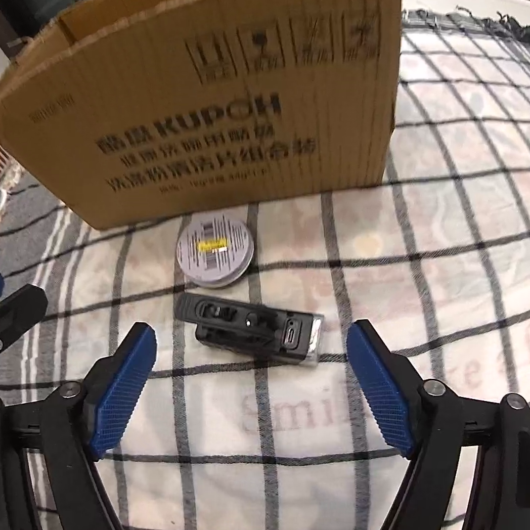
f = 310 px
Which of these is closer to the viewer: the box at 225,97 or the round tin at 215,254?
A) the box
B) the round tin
A
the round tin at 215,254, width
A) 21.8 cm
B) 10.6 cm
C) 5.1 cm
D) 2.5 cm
C
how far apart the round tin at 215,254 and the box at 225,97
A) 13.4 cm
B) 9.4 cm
B
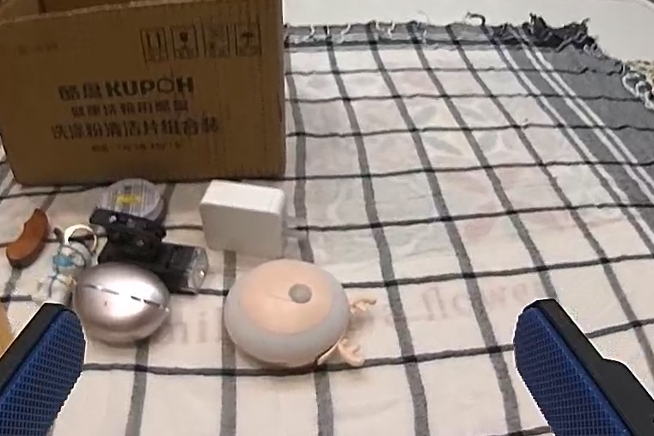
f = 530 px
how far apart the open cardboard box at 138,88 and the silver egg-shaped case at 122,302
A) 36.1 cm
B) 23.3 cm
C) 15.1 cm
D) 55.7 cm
C
